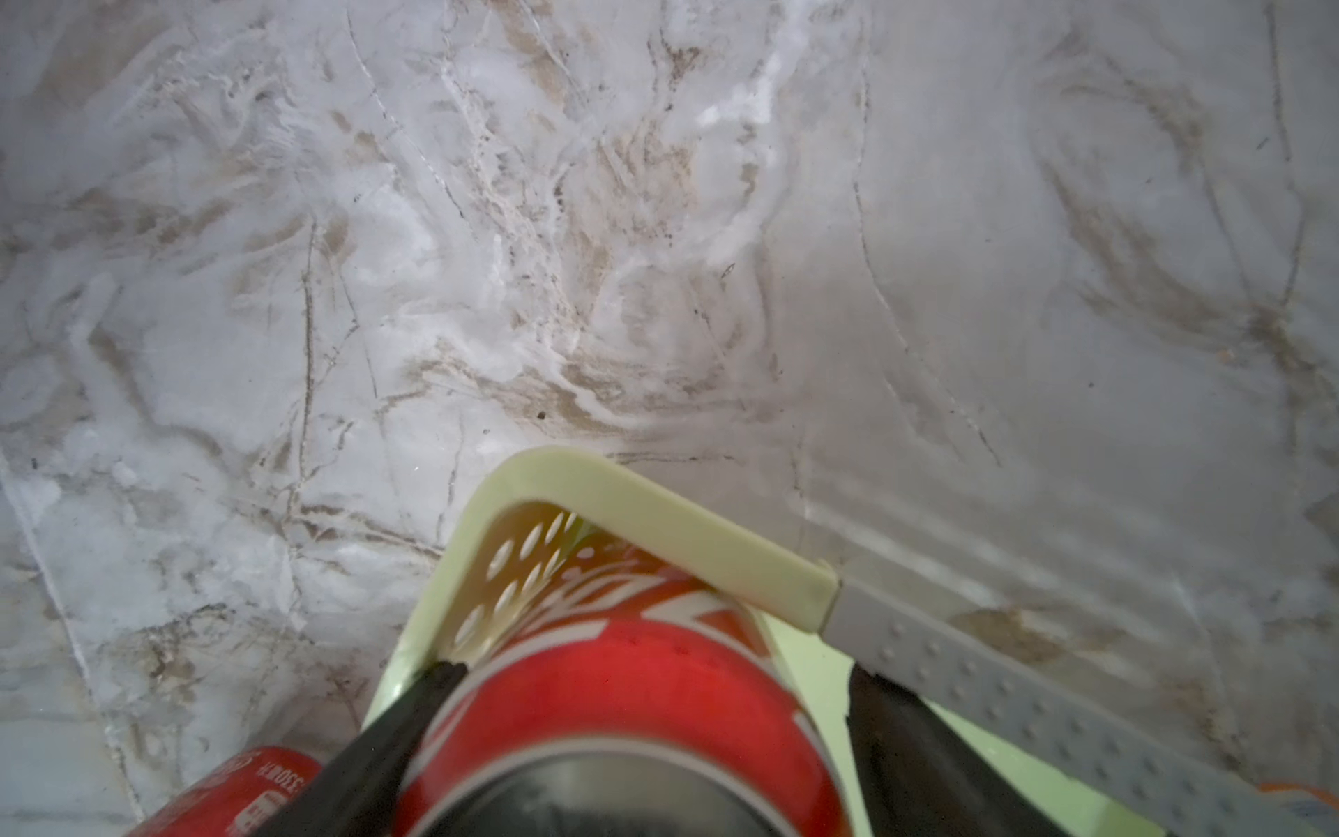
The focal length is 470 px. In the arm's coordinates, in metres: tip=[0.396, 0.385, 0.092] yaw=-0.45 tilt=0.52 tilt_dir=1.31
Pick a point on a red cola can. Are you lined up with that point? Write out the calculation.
Red cola can: at (630, 719)
Where the gripper would land: (685, 581)
Offset right in the image: about 0.001 m
Offset up in the image: about 0.015 m, ignoring height (the point only appears below the landing spot because of the viewpoint)
Image right, in the arm's axes = (cos(yaw), sin(yaw)) = (cos(-0.45), sin(-0.45)) = (0.900, -0.435)
Image up, in the arm's axes = (-sin(yaw), cos(yaw)) = (0.435, 0.900)
Move = offset right * image right + offset up * image up = 0.001 * (0.900, -0.435) + 0.015 * (0.435, 0.900) = (0.007, 0.013) m
Goal = tip + move = (0.396, 0.385) + (0.007, 0.013) = (0.403, 0.398) m
Distance to move = sqrt(0.007^2 + 0.013^2) = 0.015 m
Lined up (within 0.02 m)? 0.015 < 0.02, so yes
